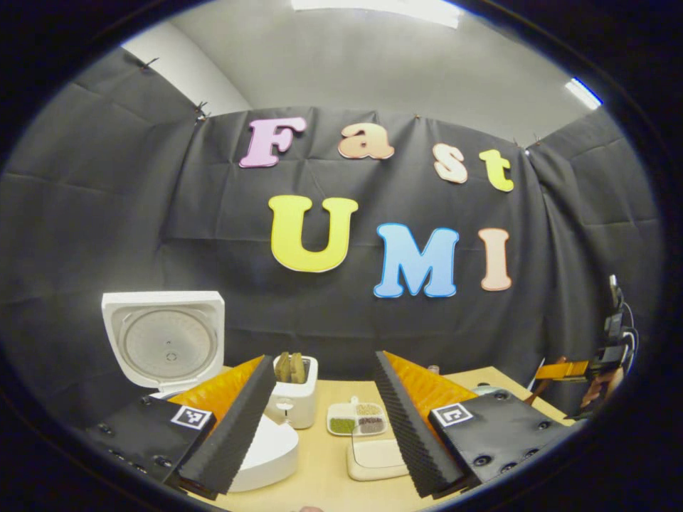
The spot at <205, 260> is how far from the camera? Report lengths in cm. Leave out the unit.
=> 85.7
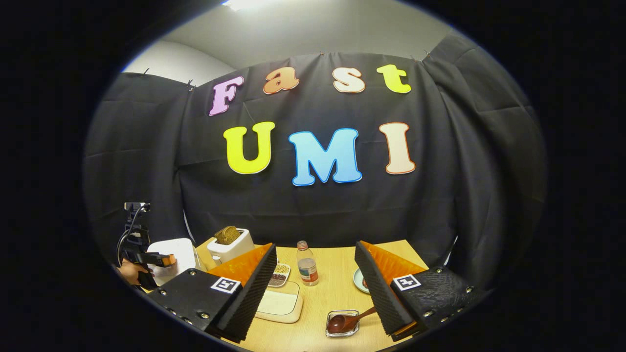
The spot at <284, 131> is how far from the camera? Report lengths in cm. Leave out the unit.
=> 78.2
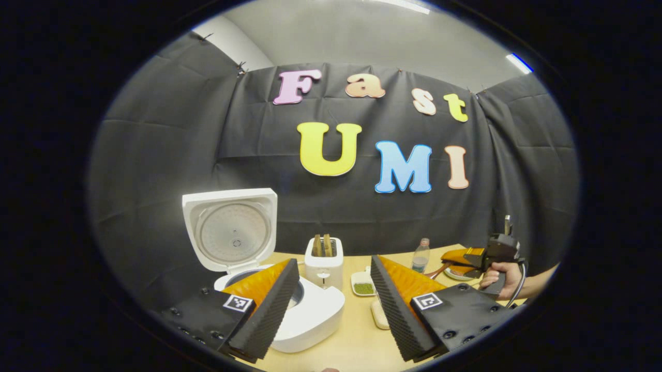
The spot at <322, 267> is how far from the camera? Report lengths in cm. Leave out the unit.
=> 50.4
